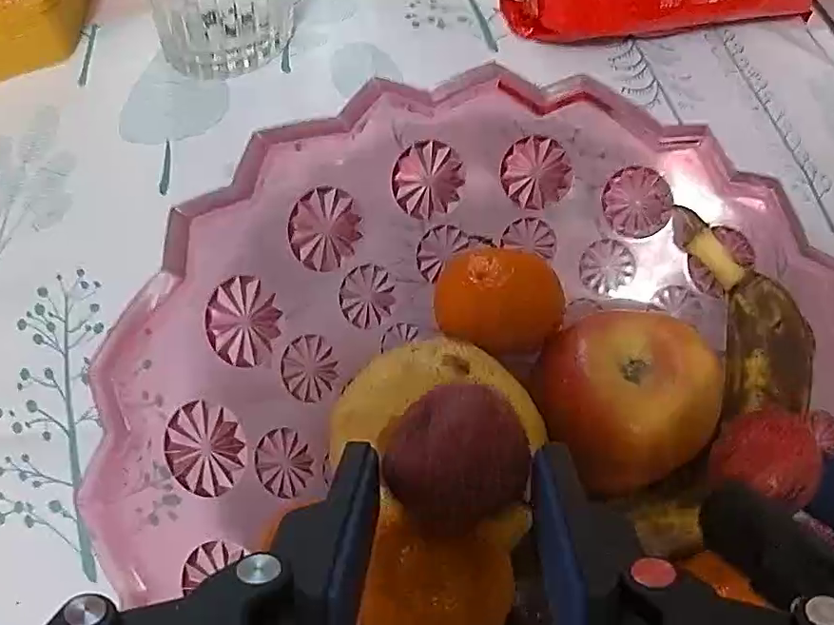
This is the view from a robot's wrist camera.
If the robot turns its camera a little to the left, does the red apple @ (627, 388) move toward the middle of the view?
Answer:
no
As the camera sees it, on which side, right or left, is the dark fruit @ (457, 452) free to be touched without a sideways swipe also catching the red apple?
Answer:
left
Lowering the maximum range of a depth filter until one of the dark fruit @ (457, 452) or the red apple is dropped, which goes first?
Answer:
the red apple
